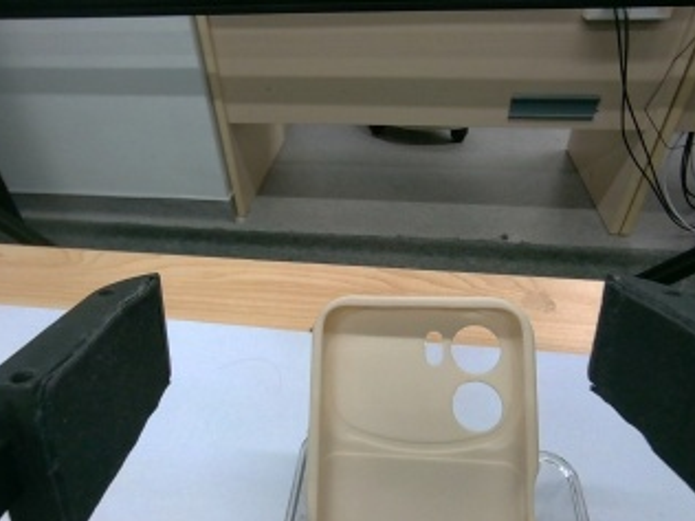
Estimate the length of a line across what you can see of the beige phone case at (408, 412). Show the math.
True size: about 8.0 cm
Edges: (311, 412), (535, 412)
Size in the image = 535 - 311 = 224 px
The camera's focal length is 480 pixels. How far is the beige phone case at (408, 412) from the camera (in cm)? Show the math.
Depth = focal length * true size / size in the image = 480 * 8.0 / 224 = 17.1 cm
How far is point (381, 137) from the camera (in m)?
2.039
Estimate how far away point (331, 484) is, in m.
0.174
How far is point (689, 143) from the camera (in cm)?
129.2
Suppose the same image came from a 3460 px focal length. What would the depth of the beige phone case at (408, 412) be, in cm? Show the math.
Depth = focal length * true size / size in the image = 3460 * 8.0 / 224 = 123.6 cm
